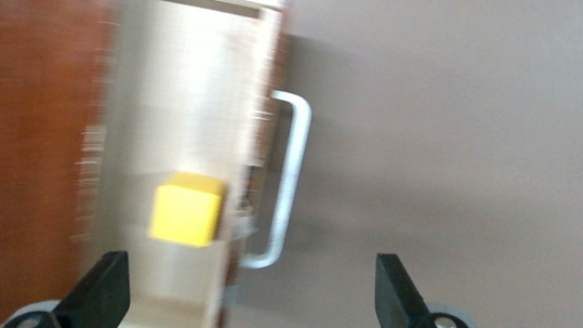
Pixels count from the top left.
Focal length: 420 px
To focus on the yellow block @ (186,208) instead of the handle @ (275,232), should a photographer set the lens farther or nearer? Nearer.
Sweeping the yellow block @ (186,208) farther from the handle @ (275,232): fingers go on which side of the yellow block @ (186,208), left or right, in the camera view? Right.
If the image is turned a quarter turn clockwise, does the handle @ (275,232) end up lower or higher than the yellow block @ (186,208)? Lower.
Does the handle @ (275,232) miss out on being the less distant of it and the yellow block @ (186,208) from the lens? Yes.
